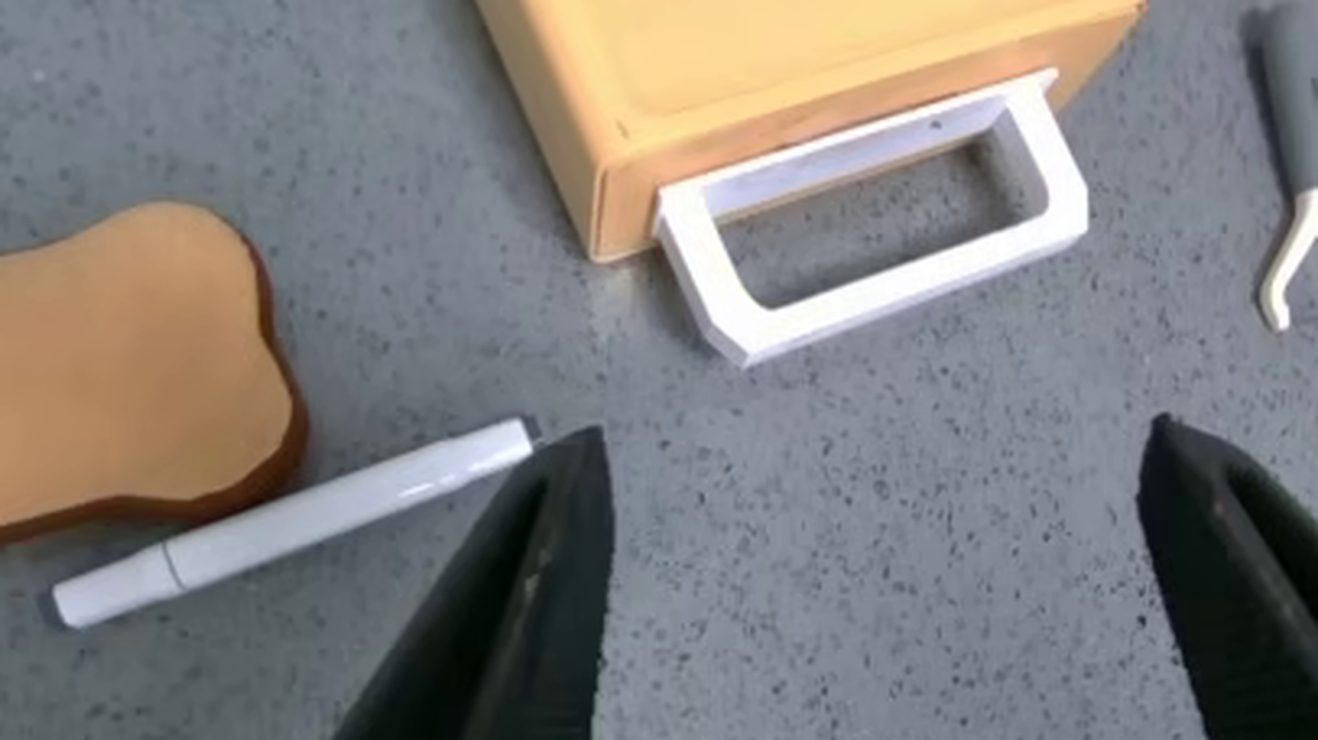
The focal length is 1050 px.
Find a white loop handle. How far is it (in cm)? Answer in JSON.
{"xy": [751, 329], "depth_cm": 33.1}
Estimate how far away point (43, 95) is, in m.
0.338
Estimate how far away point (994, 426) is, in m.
0.390
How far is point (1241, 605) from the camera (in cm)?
10.1
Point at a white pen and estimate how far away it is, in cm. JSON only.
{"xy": [391, 488], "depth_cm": 32.5}
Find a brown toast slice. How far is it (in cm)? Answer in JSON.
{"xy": [66, 381], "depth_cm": 30.2}
